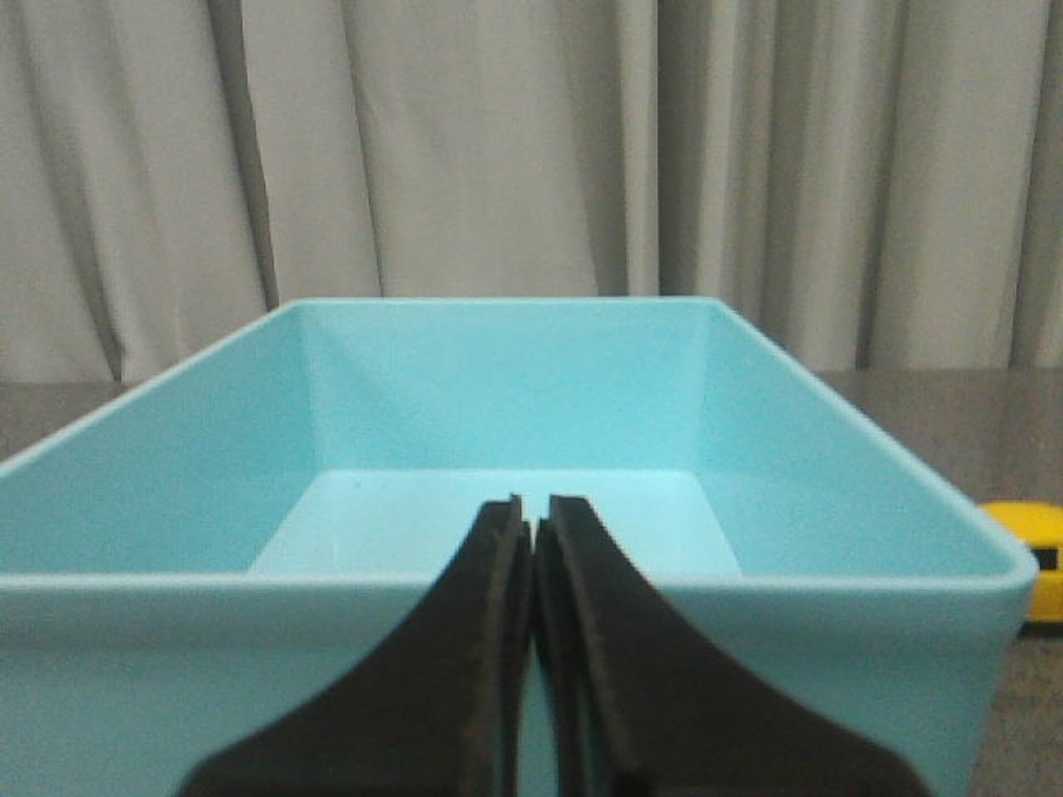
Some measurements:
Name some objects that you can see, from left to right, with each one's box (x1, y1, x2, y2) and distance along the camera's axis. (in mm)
- light blue plastic bin: [0, 299, 1035, 797]; 306 mm
- gray curtain: [0, 0, 1063, 380]; 710 mm

